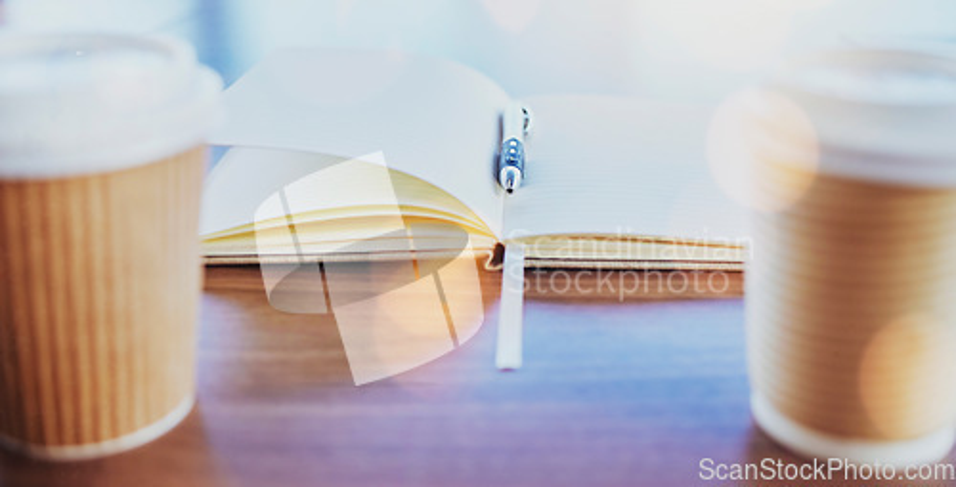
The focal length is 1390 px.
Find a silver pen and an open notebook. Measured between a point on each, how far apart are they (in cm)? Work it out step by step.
Silver pen: at (513, 146), depth ≈ 68.7 cm
Open notebook: at (442, 170), depth ≈ 63.3 cm
Gap in the image plane ≈ 3.7 cm
Depth gap = 68.7 - 63.3 = 5.4 cm
Distance = sqrt(gap in the image plane^2 + depth gap^2) = sqrt(3.7^2 + 5.4^2) = 6.5 cm
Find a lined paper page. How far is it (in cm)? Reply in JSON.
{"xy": [620, 172], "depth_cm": 67.6}
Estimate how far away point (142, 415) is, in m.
0.505
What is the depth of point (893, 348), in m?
0.475
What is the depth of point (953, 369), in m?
0.487
